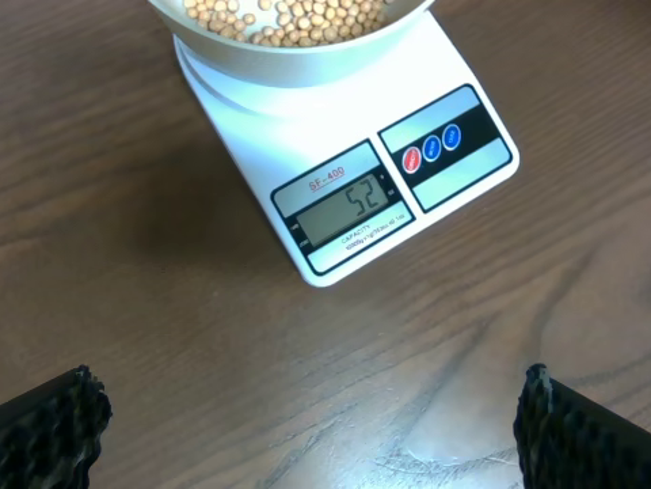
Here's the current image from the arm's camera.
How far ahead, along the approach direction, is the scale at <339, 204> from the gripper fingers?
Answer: 0.166 meters
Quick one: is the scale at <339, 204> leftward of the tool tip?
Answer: no
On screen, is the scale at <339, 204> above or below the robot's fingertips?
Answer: above
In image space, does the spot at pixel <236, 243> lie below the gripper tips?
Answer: no
